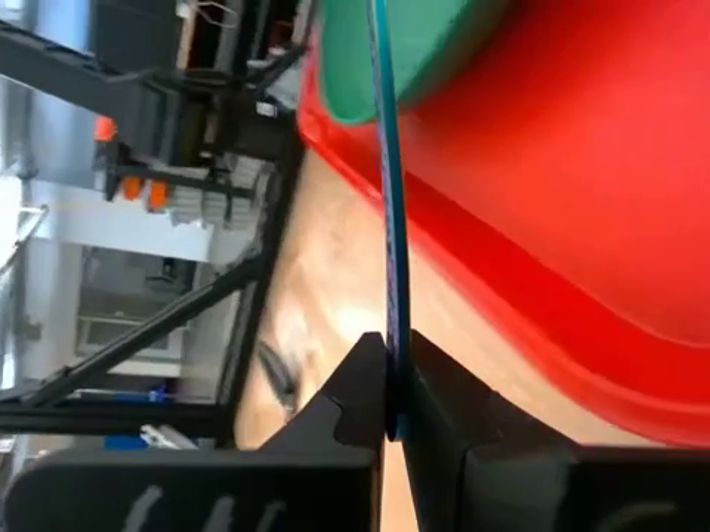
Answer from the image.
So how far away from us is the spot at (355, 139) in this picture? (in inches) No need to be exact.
13 inches
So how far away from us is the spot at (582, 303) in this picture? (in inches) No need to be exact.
6 inches
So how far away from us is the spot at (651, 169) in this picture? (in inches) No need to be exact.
5 inches
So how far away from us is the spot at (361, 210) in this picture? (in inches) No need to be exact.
13 inches
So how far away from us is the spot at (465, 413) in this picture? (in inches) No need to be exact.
3 inches
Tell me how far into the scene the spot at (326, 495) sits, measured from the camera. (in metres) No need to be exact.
0.03 metres
